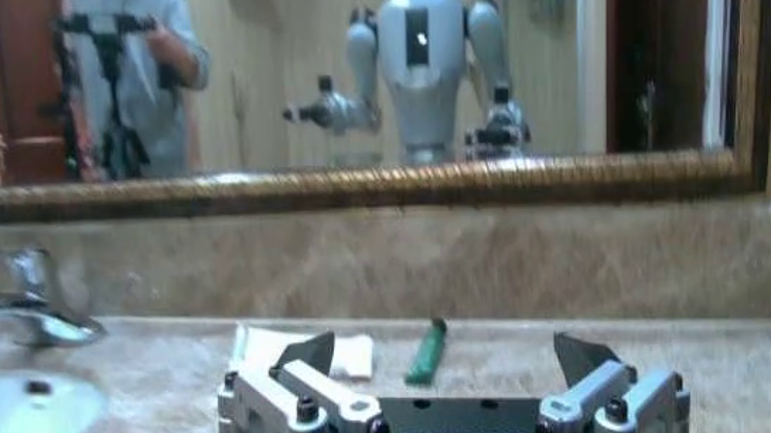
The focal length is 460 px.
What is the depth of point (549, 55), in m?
2.402
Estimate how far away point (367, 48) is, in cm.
148.0
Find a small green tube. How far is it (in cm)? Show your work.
Position in the image: (427, 357)
Edges: (416, 385), (444, 323)
Span in pixels = √((444 - 416)² + (385 - 323)²) = 68 px
Physical span ≈ 9.0 cm
Depth = focal length · physical span / span in pixels = 460 · 9.0 / 68 = 60.9 cm
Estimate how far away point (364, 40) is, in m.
1.469
